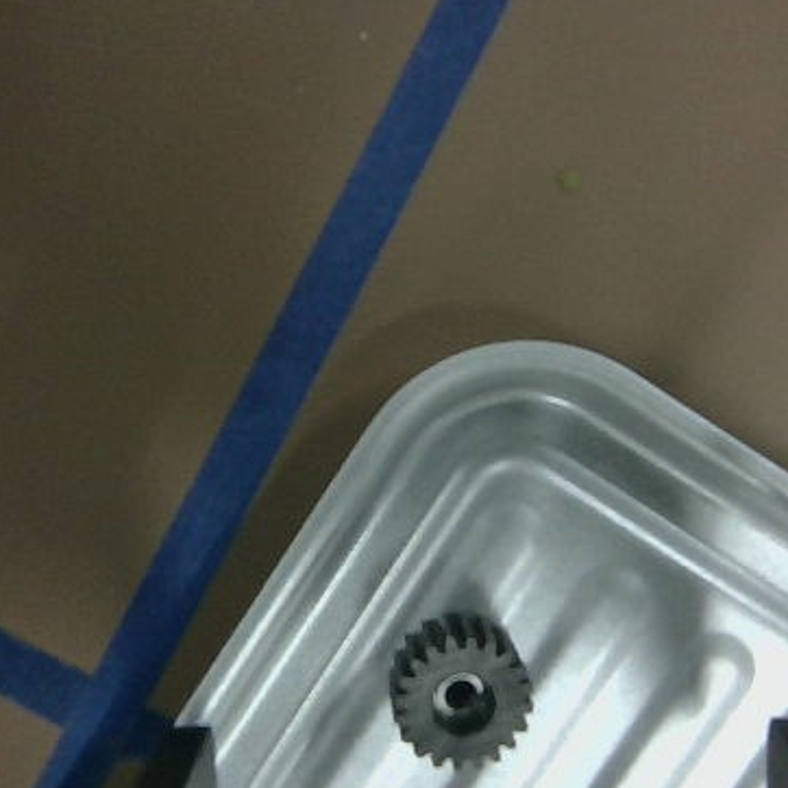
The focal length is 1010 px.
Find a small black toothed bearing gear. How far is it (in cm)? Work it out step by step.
Position in the image: (458, 680)
Edges: (445, 614), (474, 762)
Size in pixels = sqrt((474 - 445)**2 + (762 - 614)**2) = 151 px
Physical size ~ 2.4 cm
Distance = focal length * physical size / size in pixels = 1010 * 2.4 / 151 = 16.1 cm
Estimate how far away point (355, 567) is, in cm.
17.2
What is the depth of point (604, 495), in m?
0.172
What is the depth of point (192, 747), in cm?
13.8
